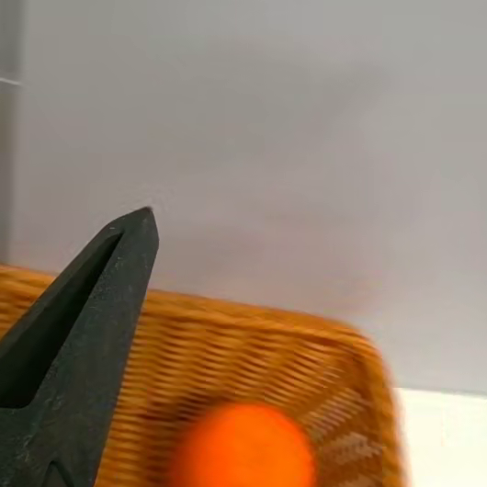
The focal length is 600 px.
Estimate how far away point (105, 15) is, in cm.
18.9
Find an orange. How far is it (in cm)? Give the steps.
Position in the image: (243, 465)
Opposite edges: (169, 476), (314, 476)
Apparent span = 314 - 169 = 145 px
Physical span ≈ 7.3 cm
Distance = focal length · physical span / apparent span = 600 · 7.3 / 145 = 30.2 cm
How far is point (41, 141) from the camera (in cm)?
22.7
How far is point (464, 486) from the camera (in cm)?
43.2
